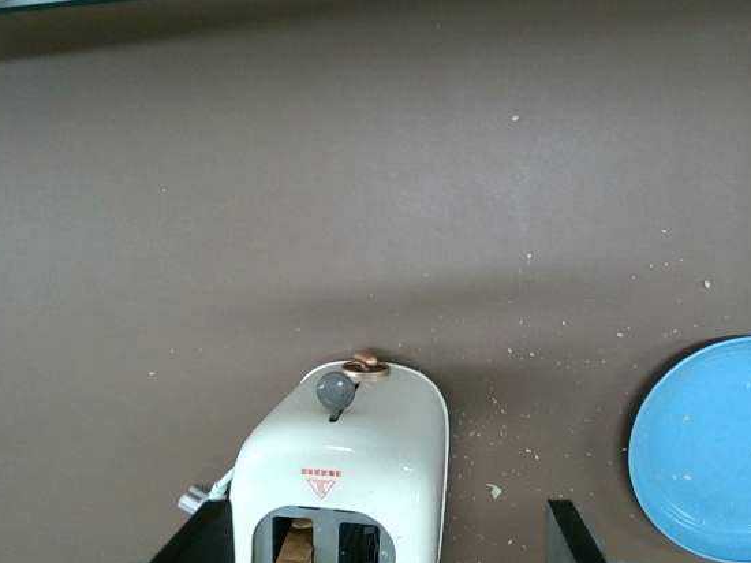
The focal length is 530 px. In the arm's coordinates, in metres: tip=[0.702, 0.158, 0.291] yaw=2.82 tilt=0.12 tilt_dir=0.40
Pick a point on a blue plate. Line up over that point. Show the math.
Blue plate: pixel (743, 440)
Going straight down, the gripper lands at: (444, 324)
Error right in the picture ≈ 0.255 m
Error up in the picture ≈ -0.101 m
Picture right, in the arm's axes = (cos(yaw), sin(yaw)) = (cos(2.82), sin(2.82)) = (-0.949, 0.316)
Picture up, in the arm's axes = (-sin(yaw), cos(yaw)) = (-0.316, -0.949)
Move = error right · picture right + error up · picture up = 0.255 · (-0.949, 0.316) + (-0.101) · (-0.316, -0.949) = (-0.210, 0.176) m
New position = tip + move = (0.702, 0.158) + (-0.210, 0.176) = (0.492, 0.334) m
Distance to move = √((-0.210)² + 0.176²) = 0.274 m
Lined up already (within 0.02 m)? 0.274 ≥ 0.02, so no
